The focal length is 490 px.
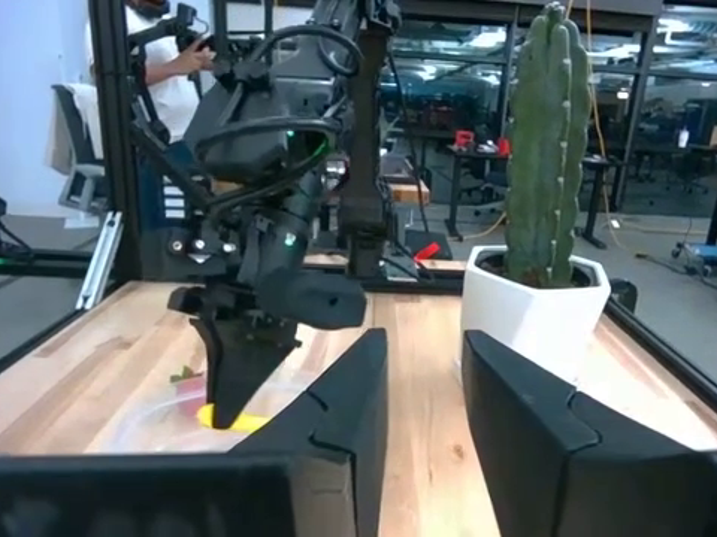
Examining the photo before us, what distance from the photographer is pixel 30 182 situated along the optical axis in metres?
3.622

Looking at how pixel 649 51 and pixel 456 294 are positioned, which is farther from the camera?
pixel 649 51

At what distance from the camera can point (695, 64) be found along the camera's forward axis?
13.377 feet

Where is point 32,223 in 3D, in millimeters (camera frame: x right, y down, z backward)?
(-2346, -329, -3640)

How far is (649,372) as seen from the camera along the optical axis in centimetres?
54.8

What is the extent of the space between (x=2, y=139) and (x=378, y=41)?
12.879 ft

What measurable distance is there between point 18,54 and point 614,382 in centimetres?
405.5

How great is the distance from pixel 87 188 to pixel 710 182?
500.0 cm

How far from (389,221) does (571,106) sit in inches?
15.09

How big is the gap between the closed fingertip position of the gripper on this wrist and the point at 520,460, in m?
0.037

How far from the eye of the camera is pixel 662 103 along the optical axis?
4.256 m

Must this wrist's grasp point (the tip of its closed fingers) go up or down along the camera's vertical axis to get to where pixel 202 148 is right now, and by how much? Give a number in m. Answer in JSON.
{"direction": "up", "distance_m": 0.082}

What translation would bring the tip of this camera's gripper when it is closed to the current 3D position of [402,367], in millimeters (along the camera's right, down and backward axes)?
(33, 93, -437)

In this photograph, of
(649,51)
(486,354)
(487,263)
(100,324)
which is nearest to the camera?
(486,354)

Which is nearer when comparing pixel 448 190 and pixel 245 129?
pixel 245 129

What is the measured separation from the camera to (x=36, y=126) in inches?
136.90

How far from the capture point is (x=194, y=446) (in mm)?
404

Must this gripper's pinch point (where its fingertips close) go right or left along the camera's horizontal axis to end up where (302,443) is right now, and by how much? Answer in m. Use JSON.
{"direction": "left", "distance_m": 0.024}

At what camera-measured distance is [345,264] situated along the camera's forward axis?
2.685 ft

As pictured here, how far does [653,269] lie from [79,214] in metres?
4.192

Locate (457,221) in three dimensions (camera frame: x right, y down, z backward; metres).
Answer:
(0.931, -0.439, -4.500)

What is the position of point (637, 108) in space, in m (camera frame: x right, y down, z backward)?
(2.597, -1.496, -4.347)

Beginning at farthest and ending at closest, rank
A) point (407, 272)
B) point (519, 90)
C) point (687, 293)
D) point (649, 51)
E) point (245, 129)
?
1. point (649, 51)
2. point (687, 293)
3. point (407, 272)
4. point (519, 90)
5. point (245, 129)

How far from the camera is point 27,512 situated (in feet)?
0.122

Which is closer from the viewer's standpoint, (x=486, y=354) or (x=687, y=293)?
(x=486, y=354)

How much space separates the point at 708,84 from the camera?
160.28 inches

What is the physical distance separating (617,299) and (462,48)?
4.107 metres
